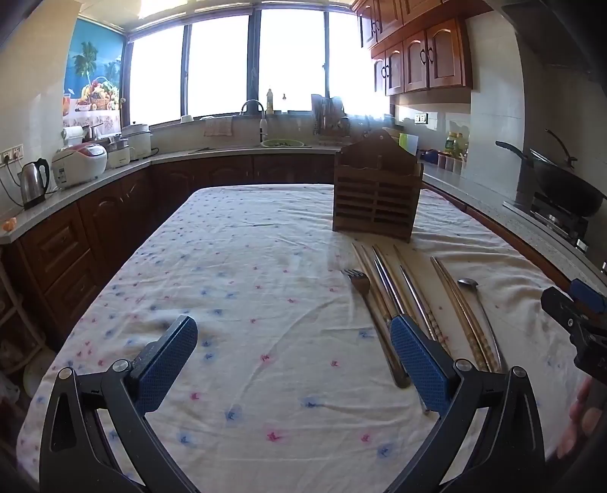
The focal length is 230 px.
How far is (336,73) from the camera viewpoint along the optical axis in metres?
1.66

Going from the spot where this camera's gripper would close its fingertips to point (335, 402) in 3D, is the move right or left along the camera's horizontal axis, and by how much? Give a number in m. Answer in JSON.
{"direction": "right", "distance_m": 0.032}

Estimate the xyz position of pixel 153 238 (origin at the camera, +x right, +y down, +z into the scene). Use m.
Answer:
(-0.251, -0.020, 0.371)

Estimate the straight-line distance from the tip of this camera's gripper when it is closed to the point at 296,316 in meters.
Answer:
0.10

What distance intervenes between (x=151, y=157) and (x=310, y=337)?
1839 mm

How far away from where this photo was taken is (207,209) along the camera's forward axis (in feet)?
1.64

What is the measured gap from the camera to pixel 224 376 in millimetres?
160

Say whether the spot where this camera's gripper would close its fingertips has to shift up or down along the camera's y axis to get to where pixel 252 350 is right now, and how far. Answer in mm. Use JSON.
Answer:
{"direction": "down", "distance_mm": 51}

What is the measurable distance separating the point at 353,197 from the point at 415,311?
0.21m

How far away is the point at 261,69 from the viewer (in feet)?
5.30

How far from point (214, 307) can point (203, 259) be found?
4.13 inches

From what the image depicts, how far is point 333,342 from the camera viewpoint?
0.639 feet

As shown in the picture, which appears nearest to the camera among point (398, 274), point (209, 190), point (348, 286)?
point (348, 286)

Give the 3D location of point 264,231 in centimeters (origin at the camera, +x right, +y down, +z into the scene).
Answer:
(-4.7, -3.1, 39.7)

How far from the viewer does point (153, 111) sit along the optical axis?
1.68m

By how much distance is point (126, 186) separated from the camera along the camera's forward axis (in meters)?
1.05

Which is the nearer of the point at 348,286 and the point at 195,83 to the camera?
the point at 348,286

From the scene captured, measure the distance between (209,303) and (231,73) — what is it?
7.182 feet

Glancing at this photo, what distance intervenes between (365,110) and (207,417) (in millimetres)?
2300

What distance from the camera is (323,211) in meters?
0.49

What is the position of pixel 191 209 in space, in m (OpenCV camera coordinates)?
(-0.233, -0.090, 0.501)

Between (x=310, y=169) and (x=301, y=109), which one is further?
(x=301, y=109)

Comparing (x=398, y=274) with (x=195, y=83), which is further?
(x=195, y=83)

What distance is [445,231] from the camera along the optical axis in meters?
0.41

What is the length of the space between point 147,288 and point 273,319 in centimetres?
16.7

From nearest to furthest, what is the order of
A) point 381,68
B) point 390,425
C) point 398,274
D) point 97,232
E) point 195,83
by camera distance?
point 390,425 → point 398,274 → point 97,232 → point 381,68 → point 195,83

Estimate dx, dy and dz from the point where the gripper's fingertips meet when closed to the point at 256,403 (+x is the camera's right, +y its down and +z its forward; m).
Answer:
(-0.025, 0.076, 0.010)
